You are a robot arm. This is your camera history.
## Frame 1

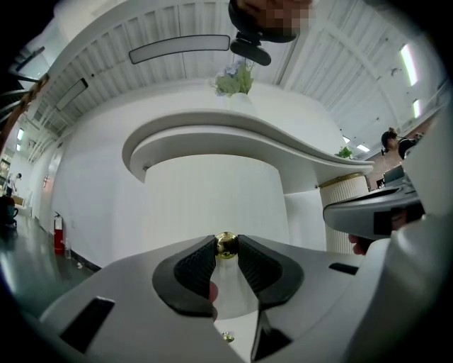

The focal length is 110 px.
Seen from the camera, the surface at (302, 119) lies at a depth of 1070mm.
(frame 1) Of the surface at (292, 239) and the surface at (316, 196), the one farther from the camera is the surface at (316, 196).
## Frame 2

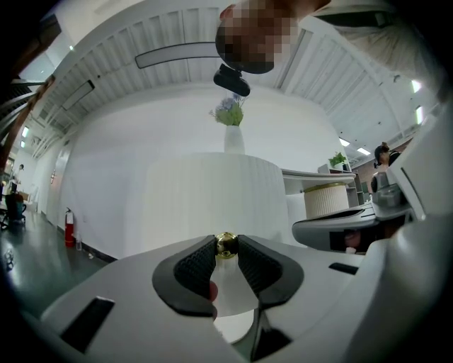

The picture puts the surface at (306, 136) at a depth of 1108mm.
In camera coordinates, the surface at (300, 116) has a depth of 1185mm.
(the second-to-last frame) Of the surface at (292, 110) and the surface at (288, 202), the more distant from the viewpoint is the surface at (292, 110).
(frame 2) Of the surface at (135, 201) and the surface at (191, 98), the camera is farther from the surface at (191, 98).
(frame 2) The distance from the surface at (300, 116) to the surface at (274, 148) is 822mm.
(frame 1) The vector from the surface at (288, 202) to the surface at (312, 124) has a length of 1163mm.
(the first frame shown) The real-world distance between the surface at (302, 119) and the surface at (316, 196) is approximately 982mm.
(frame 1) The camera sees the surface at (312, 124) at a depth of 1070mm.
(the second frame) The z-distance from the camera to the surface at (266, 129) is 1054mm.
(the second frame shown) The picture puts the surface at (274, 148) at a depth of 1009mm.
